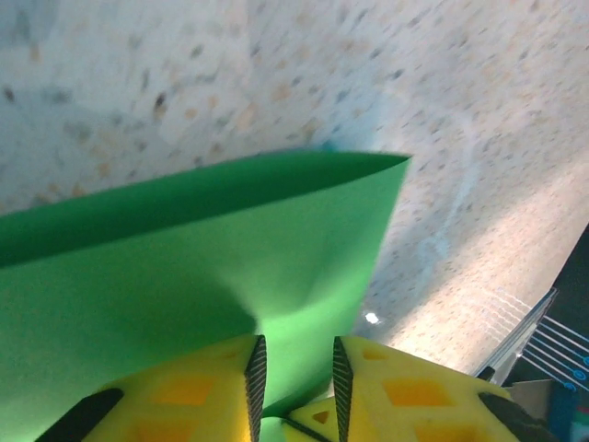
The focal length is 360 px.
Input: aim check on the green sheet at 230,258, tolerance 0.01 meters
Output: Nope.
